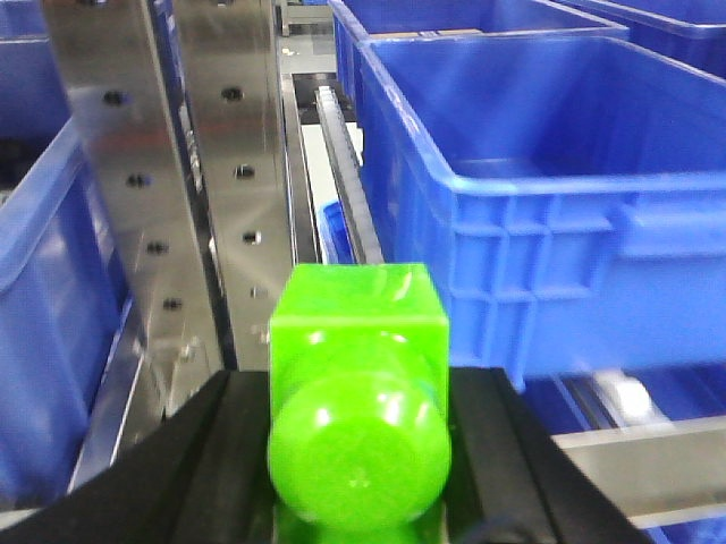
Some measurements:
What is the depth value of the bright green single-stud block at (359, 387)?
8.5 centimetres
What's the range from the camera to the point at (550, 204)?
33.2 centimetres
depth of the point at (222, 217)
35.5 centimetres
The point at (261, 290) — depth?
39.1 centimetres
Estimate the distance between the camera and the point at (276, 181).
34.6 centimetres
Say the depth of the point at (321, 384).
8.7 centimetres
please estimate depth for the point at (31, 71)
62.0 centimetres
